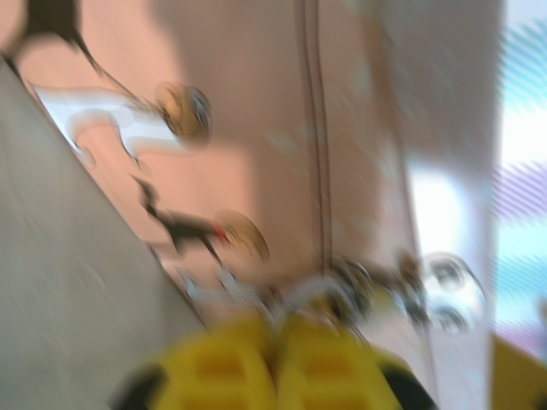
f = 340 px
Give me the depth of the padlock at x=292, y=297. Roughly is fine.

8 centimetres

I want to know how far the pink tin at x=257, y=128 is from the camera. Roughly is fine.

7 centimetres

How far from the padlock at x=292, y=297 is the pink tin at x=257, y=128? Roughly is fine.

4 centimetres

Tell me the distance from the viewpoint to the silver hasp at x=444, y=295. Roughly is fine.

8 centimetres

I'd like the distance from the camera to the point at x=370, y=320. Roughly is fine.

9 centimetres

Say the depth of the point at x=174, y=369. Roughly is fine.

6 centimetres

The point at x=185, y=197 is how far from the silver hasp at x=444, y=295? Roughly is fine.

6 centimetres

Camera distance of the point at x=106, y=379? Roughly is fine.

8 centimetres

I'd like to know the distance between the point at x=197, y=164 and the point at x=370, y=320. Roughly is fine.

6 centimetres

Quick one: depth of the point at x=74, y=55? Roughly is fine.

6 centimetres

